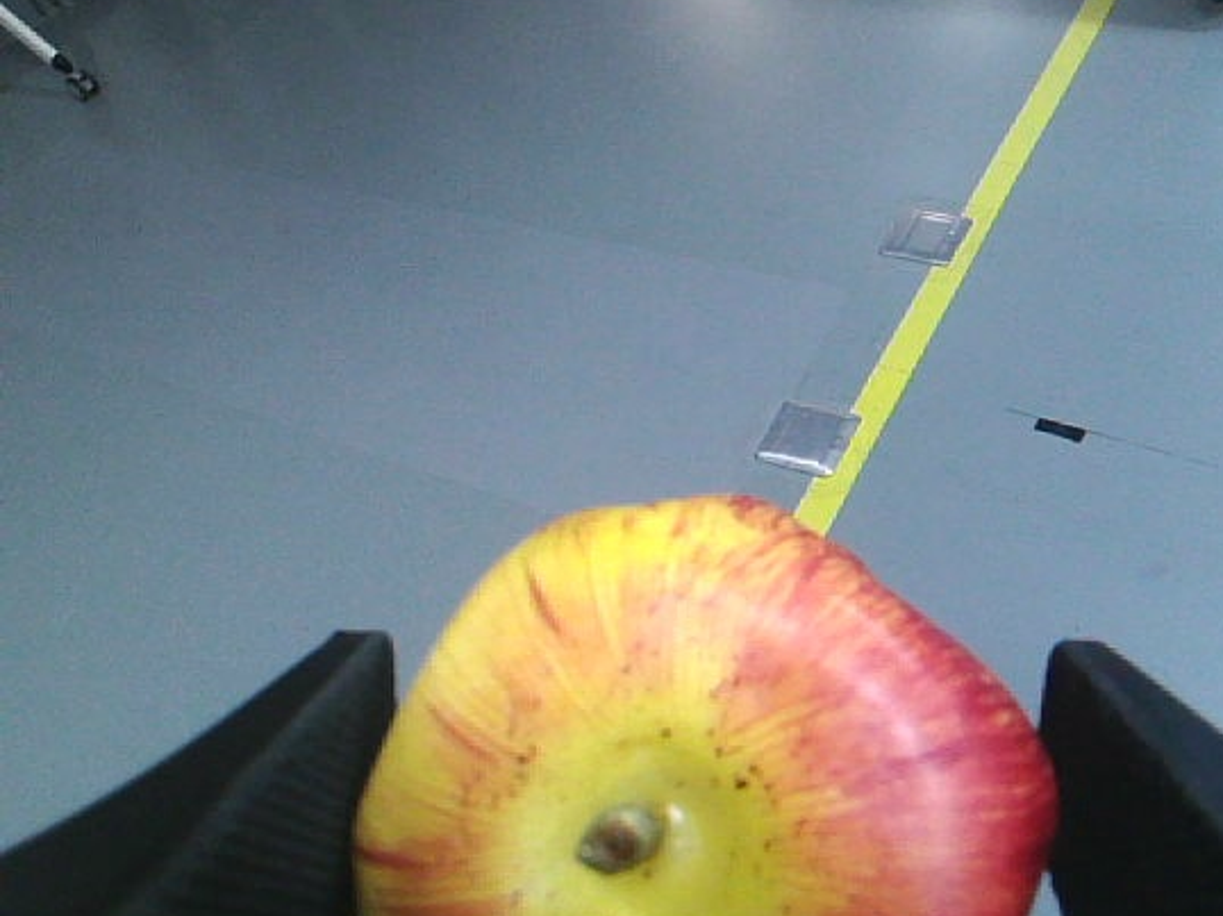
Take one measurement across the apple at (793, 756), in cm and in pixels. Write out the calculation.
Physical size: about 6.7 cm
Edges: (380, 756), (1044, 756)
Size in the image = 1044 - 380 = 664 px
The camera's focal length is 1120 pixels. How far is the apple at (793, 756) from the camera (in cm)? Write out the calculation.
Depth = focal length * physical size / size in the image = 1120 * 6.7 / 664 = 11.3 cm
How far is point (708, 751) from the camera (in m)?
0.11
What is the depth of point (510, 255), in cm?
200.1
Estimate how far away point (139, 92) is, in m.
2.70
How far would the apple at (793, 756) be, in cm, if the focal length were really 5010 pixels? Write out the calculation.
Depth = focal length * physical size / size in the image = 5010 * 6.7 / 664 = 50.6 cm
